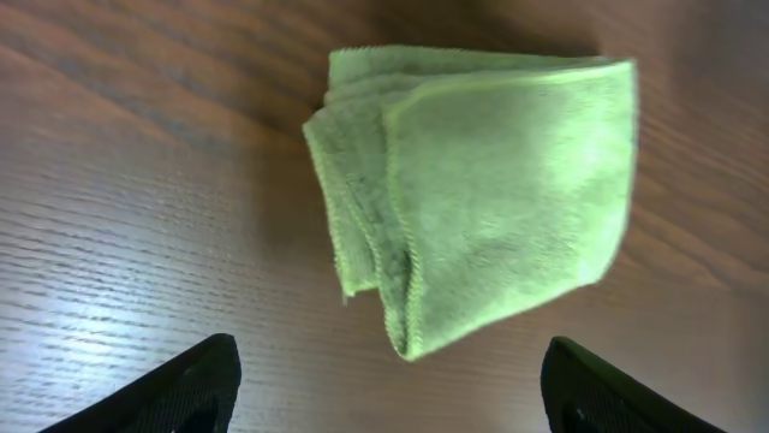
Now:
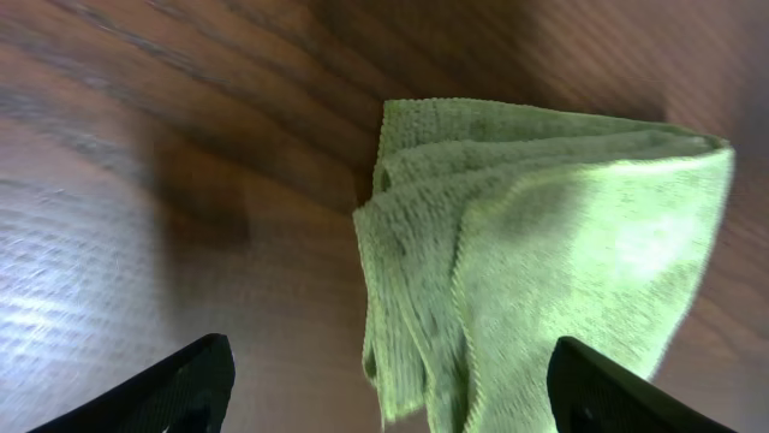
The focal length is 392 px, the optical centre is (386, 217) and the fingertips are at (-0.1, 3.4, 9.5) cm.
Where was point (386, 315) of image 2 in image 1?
[336, 208]
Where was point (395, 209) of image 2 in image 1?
[328, 118]
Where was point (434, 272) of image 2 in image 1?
[370, 171]
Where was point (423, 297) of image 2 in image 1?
[362, 190]
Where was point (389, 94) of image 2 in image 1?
[336, 48]
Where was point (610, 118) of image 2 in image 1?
[538, 56]
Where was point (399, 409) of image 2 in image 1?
[356, 287]
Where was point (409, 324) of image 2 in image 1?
[353, 211]
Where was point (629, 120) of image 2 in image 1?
[556, 58]
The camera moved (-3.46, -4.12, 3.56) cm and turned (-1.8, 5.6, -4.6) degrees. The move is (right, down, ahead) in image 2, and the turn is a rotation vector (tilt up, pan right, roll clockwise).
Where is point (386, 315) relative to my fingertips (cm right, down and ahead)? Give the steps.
In image 1: (336, 208)
Lens distortion: small
Corrected for the turn = (336, 208) rotated by (1.8, -5.6, 4.6) degrees = (298, 190)
Parallax in y = 190 - 315 = -125 px
Pixels from centre = 190 - 217 = -27 px
Depth = (focal length · move down - pixels from centre · move ahead) / parallax = (392 · (-4.12) - (-27) · 3.56) / (-125) = (-1615.04 - (-96.12)) / (-125) = -1518.92 / (-125) = 12.2 cm
Right of the camera = (x - centre x) · depth / focal length = (386 - 386) · 12.2 / 392 = 0.0 cm
Down from the camera = (y - centre y) · depth / focal length = (315 - 217) · 12.2 / 392 = 3.0 cm
From the fingertips = (right, down, depth) - fingertips = (0.0, 3.0, 12.2) - (-0.1, 3.4, 9.5) = (0.1, -0.4, 2.7) cm
Would the fingertips close on that exact spot? no
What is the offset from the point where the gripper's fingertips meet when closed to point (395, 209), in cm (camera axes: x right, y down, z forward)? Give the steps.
In image 1: (328, 118)
Lens distortion: small
Corrected for the turn = (328, 118) rotated by (1.8, -5.6, 4.6) degrees = (296, 97)
Parallax in y = 97 - 209 = -112 px
Pixels from centre = 97 - 217 = -120 px
Depth = (focal length · move down - pixels from centre · move ahead) / parallax = (392 · (-4.12) - (-120) · 3.56) / (-112) = (-1615.04 - (-427.2)) / (-112) = -1187.84 / (-112) = 10.6 cm
Right of the camera = (x - centre x) · depth / focal length = (395 - 386) · 10.6 / 392 = 0.2 cm
Down from the camera = (y - centre y) · depth / focal length = (209 - 217) · 10.6 / 392 = -0.2 cm
From the fingertips = (right, down, depth) - fingertips = (0.2, -0.2, 10.6) - (-0.1, 3.4, 9.5) = (0.3, -3.6, 1.1) cm
Would the fingertips close on that exact spot? no
